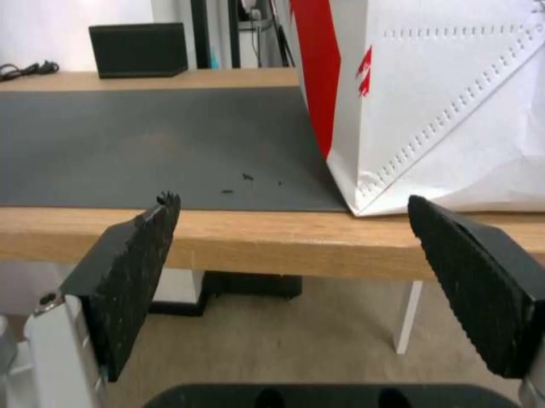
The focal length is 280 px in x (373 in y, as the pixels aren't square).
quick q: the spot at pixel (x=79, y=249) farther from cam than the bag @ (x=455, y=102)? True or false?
true
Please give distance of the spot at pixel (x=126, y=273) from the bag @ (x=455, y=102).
about 19.6 cm
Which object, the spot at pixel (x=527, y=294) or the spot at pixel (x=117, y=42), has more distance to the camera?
the spot at pixel (x=117, y=42)
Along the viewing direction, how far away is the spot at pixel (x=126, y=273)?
about 8.6 cm
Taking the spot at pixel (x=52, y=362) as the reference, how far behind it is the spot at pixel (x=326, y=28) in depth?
about 13.6 cm
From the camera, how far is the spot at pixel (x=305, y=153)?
about 30.0 cm
